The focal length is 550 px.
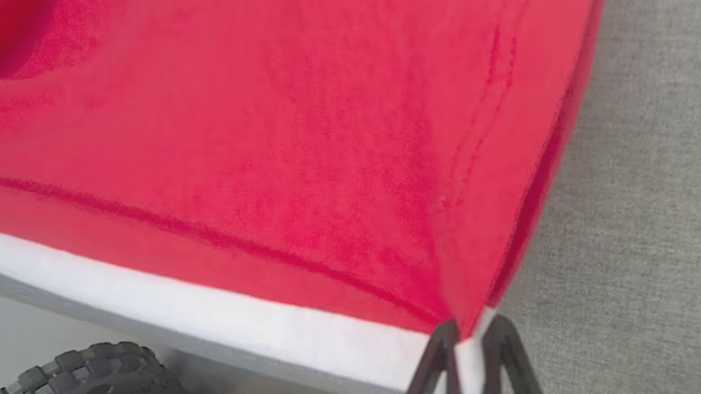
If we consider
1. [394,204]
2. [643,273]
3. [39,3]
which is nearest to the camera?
[643,273]

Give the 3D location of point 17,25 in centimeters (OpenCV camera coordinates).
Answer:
(-12.7, -6.5, 25.5)

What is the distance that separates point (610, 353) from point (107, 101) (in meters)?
0.192

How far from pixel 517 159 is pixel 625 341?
0.193 ft

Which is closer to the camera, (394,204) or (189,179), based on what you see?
(394,204)

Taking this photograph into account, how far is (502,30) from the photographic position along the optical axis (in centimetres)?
14.4

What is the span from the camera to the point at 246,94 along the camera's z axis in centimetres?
19.4

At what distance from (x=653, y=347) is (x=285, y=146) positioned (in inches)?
4.90

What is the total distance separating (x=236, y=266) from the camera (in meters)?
0.179

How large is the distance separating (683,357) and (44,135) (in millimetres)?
232

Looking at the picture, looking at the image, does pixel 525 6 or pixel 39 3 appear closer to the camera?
pixel 525 6

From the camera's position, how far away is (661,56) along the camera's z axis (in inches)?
5.38

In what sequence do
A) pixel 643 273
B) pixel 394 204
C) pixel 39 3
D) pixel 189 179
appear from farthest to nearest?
pixel 39 3
pixel 189 179
pixel 394 204
pixel 643 273

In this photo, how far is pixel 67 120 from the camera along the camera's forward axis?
0.230 meters

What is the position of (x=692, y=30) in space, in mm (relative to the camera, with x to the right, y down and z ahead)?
(86, -43, 133)

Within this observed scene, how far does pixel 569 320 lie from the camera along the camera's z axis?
0.476 ft

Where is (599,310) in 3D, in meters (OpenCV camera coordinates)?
(0.068, 0.030, 0.141)

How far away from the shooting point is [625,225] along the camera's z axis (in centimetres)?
13.8

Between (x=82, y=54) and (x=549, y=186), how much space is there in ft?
0.597

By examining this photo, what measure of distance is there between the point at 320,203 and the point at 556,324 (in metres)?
0.079

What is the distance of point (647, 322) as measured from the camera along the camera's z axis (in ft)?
0.441

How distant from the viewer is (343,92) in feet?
0.576

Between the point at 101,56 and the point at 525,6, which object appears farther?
the point at 101,56
